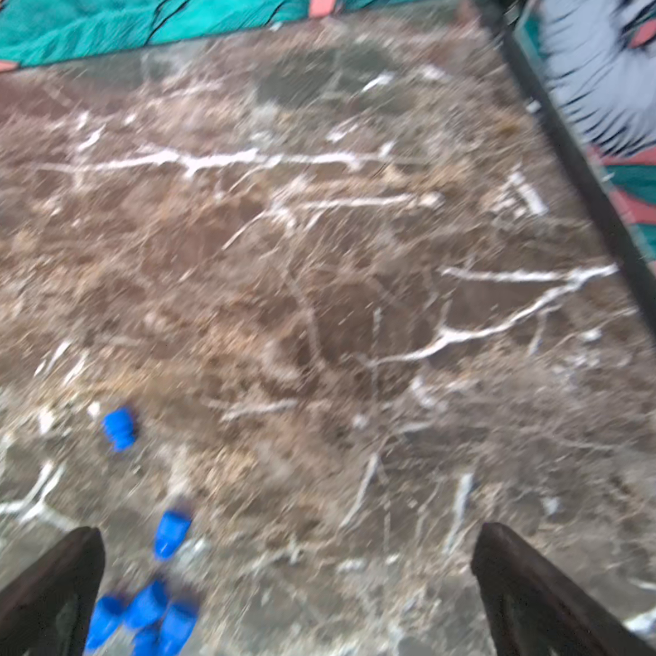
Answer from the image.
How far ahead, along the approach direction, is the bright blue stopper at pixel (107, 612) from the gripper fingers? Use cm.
It's 5.0 cm.
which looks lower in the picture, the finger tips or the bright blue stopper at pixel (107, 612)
The bright blue stopper at pixel (107, 612) is lower in the picture.
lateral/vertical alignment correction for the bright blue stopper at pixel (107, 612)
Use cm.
9.2 cm left and 12.1 cm down in the gripper frame.
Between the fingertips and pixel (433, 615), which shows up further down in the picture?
Pixel (433, 615) is further down in the picture.
